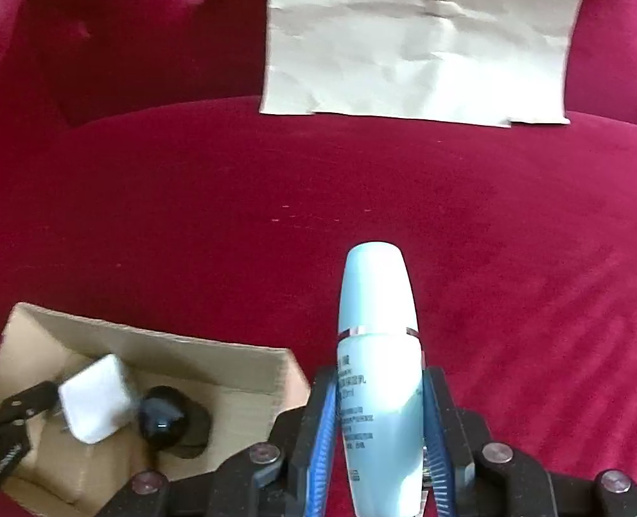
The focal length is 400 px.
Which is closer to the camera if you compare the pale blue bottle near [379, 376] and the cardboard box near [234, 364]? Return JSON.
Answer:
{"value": "pale blue bottle"}
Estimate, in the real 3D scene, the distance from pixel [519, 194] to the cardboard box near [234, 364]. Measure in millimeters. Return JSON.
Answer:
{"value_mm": 243}
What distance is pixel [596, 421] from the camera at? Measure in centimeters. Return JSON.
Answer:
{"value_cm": 17.5}
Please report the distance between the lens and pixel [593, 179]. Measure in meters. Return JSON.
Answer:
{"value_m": 0.275}
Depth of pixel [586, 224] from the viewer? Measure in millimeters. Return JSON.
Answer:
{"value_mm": 252}
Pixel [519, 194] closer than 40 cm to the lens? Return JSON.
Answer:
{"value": true}
